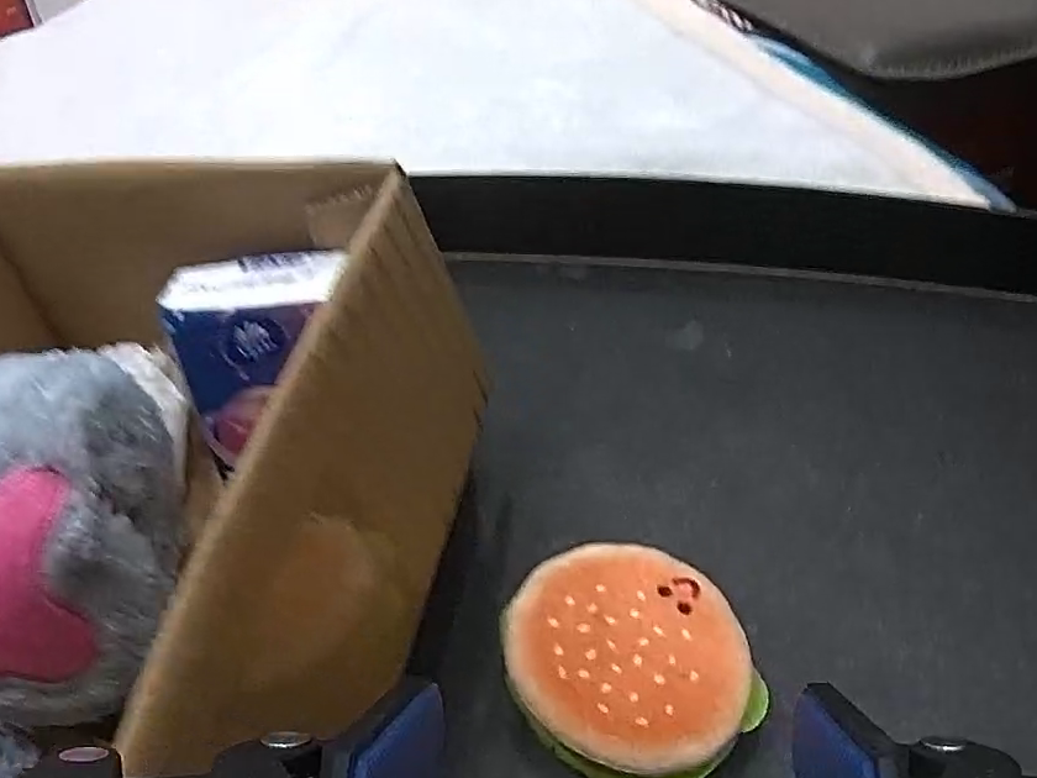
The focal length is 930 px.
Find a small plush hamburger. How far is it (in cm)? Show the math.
Pixel: (633, 663)
Endpoints: (533, 568), (725, 759)
Span in the image = √((725 − 533)² + (759 − 568)²) = 271 px
Actual span ≈ 5.9 cm
Depth = focal length × actual span ÷ span in the image = 930 × 5.9 ÷ 271 = 20.2 cm
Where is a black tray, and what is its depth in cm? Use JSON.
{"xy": [961, 429], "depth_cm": 25.4}
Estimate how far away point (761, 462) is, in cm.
25.4
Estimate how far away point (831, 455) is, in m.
0.25
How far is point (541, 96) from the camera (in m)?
0.37
